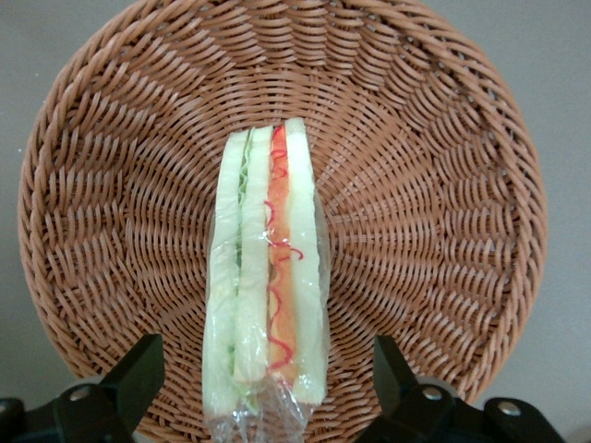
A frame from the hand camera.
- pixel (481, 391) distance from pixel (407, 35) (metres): 0.200
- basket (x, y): (444, 185)
